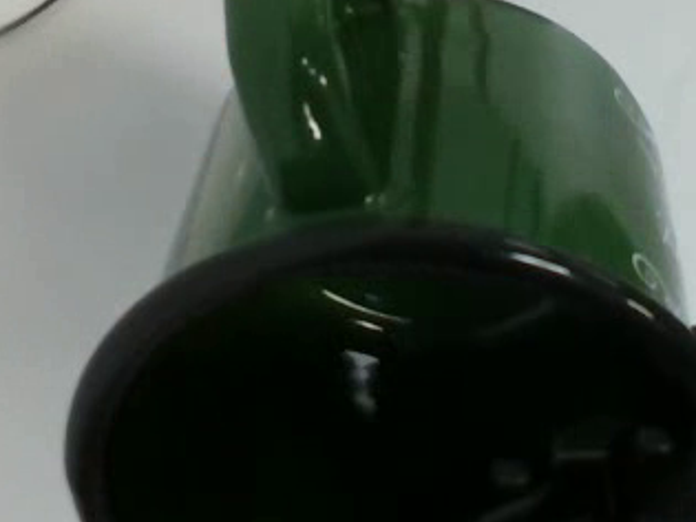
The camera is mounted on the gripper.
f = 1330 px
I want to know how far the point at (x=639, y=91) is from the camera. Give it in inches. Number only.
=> 17.3
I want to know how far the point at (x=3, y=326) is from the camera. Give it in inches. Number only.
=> 18.0
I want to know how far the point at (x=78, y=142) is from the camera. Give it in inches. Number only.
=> 17.9
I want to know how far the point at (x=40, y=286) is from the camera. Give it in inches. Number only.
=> 17.9
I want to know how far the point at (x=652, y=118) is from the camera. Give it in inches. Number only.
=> 17.3
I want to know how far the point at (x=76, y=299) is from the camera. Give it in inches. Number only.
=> 17.9
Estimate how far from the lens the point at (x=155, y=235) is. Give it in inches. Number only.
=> 17.8
